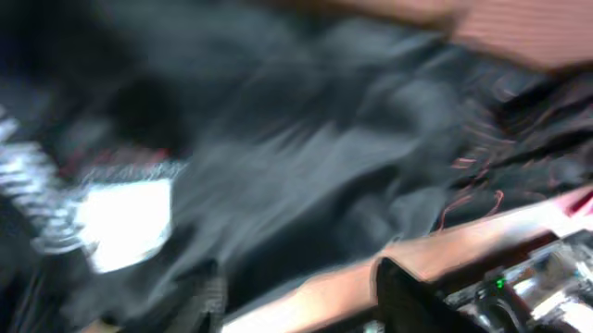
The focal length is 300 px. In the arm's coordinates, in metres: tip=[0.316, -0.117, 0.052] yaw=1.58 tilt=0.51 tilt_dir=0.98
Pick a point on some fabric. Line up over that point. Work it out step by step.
Fabric: pixel (367, 137)
Where the gripper would land: (240, 155)
Error right in the image ≈ 0.070 m
Error up in the image ≈ -0.010 m (measured in the arm's xy plane; from this camera angle, the point appears above the landing spot)
Image right, in the arm's axes = (cos(yaw), sin(yaw)) = (cos(1.58), sin(1.58)) = (-0.009, 1.000)
Image up, in the arm's axes = (-sin(yaw), cos(yaw)) = (-1.000, -0.009)
Move = error right × image right + error up × image up = 0.070 × (-0.009, 1.000) + (-0.010) × (-1.000, -0.009) = (0.009, 0.070) m
Goal = tip + move = (0.316, -0.117) + (0.009, 0.070) = (0.325, -0.047) m
Length of the move = √(0.009² + 0.070²) = 0.071 m
Lined up to begin with (within 0.02 m)? 0.071 ≥ 0.02, so no
